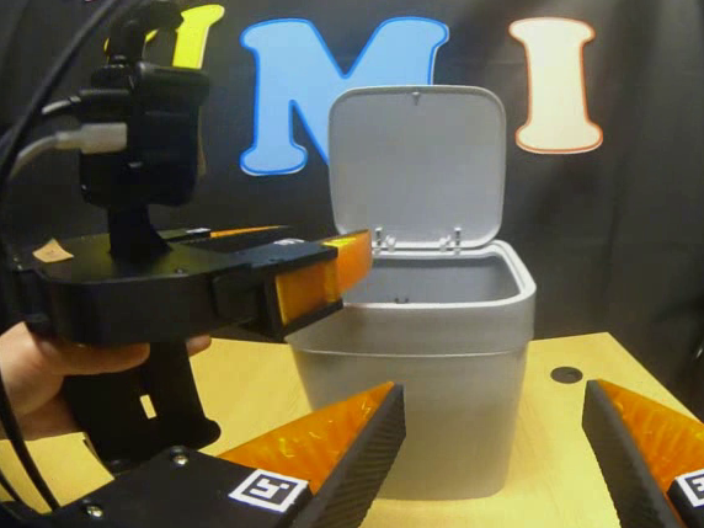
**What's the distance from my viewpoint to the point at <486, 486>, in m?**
About 0.343 meters.

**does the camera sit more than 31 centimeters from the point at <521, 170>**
Yes.

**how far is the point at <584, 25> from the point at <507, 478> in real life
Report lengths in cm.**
About 83.4 centimeters.

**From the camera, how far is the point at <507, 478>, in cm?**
About 37.4 centimeters.

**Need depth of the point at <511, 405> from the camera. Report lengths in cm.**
About 30.0 centimeters.

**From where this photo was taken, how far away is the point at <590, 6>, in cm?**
About 47.7 centimeters.

